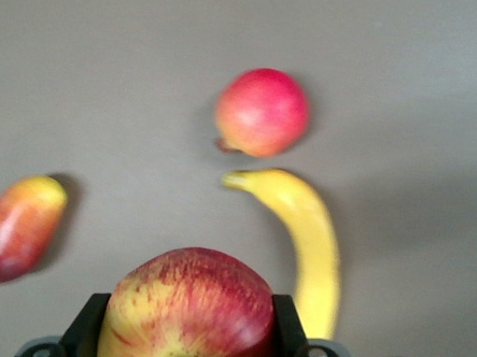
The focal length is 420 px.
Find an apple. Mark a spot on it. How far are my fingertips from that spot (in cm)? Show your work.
Where the fingertips would meet: pixel (190, 327), depth ≈ 16.4 cm
Apple: pixel (183, 332), depth ≈ 13.0 cm
Forward = object depth - fingertip depth = 13.0 - 16.4 = -3.4 cm
Right of the fingertips ≈ 0.0 cm
Down from the fingertips ≈ -1.1 cm
Total distance = √(forward² + right² + down²) = √((-3.4)² + 0.0² + (-1.1)²) = 3.6 cm
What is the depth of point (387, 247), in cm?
38.9
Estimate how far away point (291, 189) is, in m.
0.369
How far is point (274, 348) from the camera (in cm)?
13.7
